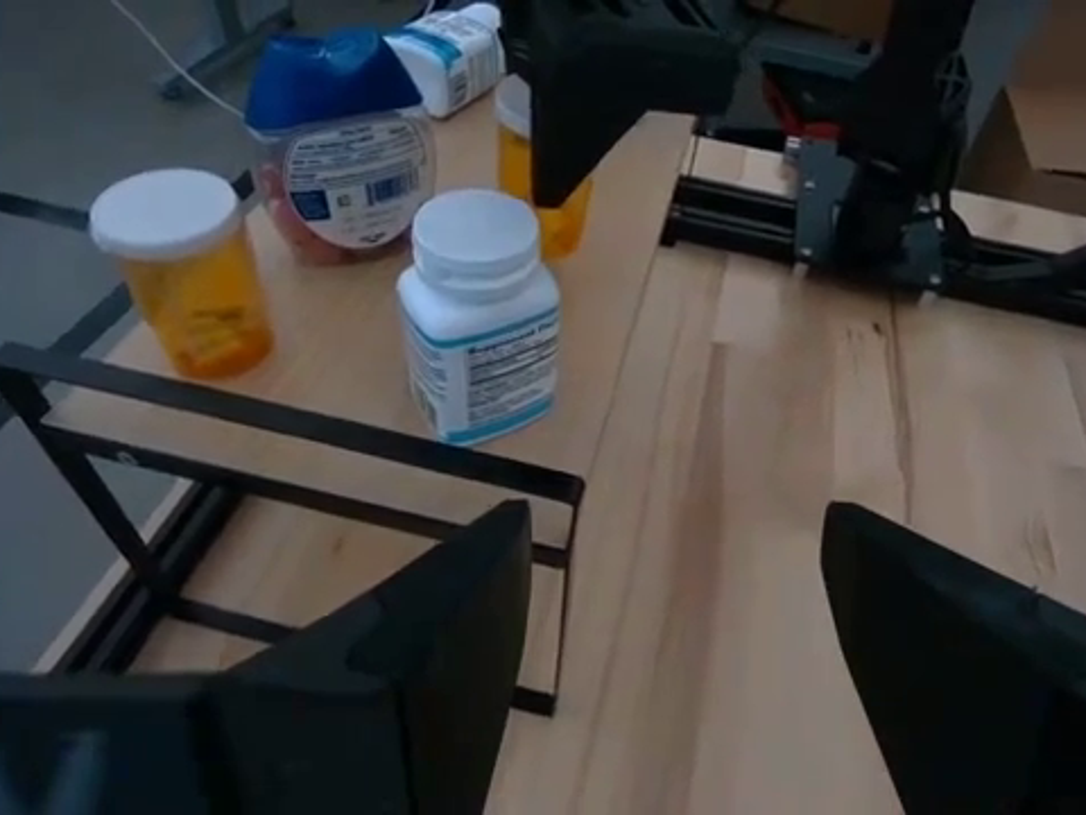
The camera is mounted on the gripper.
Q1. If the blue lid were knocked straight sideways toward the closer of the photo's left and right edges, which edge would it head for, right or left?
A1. left

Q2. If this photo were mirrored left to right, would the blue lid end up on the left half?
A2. no

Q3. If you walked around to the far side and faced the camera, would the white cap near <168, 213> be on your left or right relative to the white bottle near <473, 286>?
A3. right

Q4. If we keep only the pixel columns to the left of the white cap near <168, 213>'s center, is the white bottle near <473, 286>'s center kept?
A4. no

